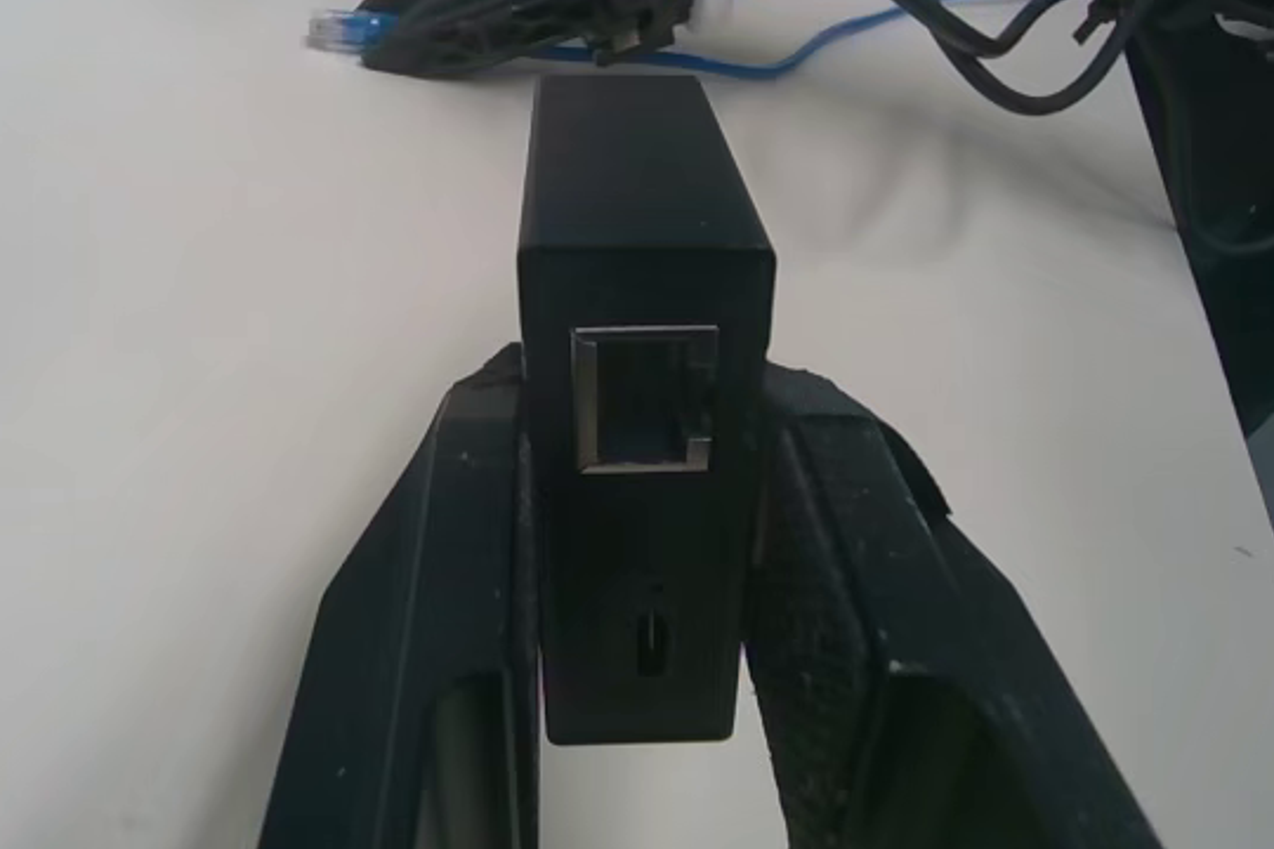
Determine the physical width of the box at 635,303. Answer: 1.8 centimetres
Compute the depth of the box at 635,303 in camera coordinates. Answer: 7.3 centimetres
